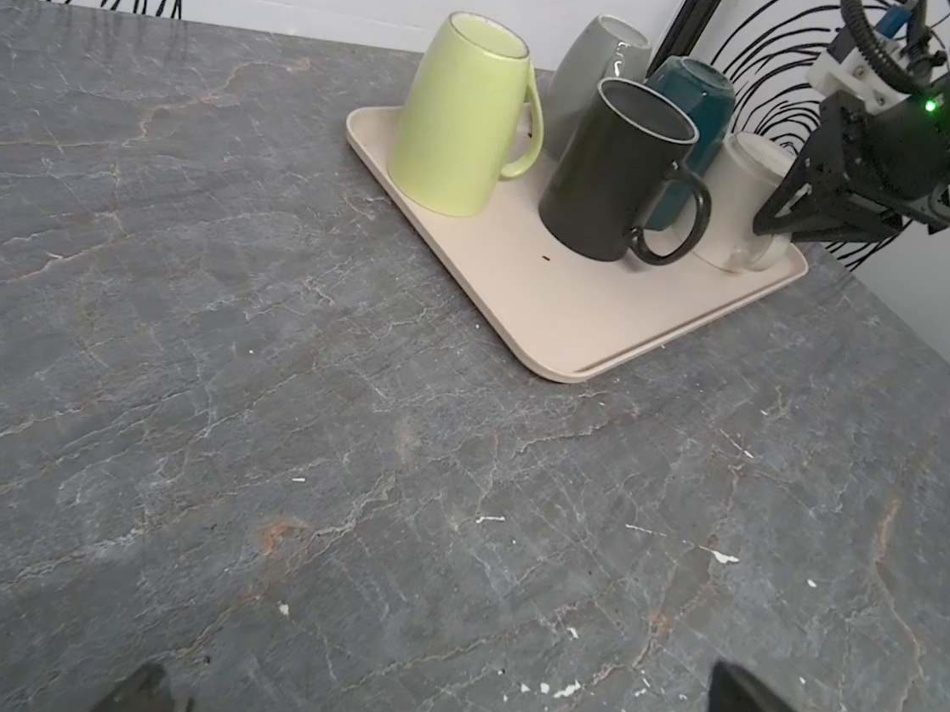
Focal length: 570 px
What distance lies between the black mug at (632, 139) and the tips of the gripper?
roughly 366 mm
